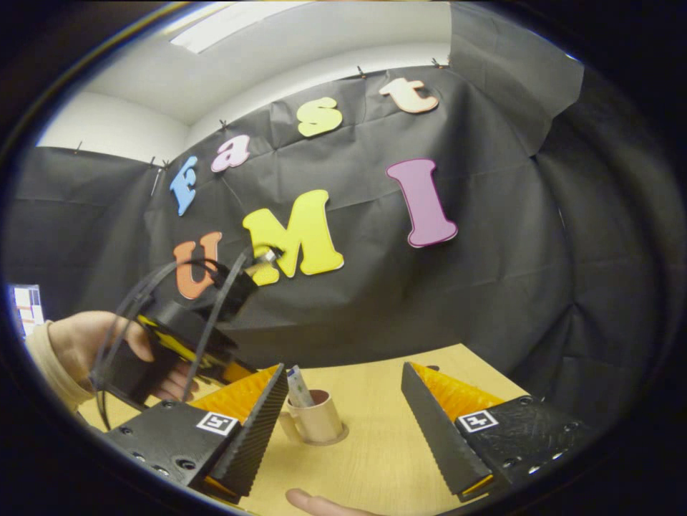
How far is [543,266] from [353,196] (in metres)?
0.664

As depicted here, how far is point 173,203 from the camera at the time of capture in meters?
1.029

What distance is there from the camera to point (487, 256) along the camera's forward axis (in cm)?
57.1

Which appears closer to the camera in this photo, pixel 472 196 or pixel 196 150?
pixel 472 196

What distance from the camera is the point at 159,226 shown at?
1009 mm

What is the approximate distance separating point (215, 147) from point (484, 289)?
1.497 metres

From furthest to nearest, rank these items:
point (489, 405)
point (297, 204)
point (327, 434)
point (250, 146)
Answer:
point (250, 146), point (297, 204), point (327, 434), point (489, 405)

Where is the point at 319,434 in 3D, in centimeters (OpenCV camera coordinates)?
(-4.1, 33.0, 26.8)

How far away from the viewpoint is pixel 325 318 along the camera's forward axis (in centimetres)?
70.8

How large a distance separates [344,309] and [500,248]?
0.524 metres

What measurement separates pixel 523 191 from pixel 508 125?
0.310 meters

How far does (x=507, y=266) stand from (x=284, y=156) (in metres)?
0.957

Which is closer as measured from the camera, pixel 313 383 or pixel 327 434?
pixel 327 434

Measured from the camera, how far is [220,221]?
907 millimetres

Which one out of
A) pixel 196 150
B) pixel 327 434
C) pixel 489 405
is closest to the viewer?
pixel 489 405

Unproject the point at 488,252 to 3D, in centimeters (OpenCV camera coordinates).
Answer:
(42.1, -2.1, 57.0)

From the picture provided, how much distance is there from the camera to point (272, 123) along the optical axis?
90.8cm

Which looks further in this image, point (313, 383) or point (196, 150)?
point (196, 150)

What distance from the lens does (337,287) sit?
713 mm

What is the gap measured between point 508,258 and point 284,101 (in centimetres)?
129.0

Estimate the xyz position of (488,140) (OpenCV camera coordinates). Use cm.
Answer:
(48.5, -45.6, 55.7)

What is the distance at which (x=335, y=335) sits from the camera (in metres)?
0.702

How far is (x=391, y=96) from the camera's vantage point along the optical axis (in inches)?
28.60
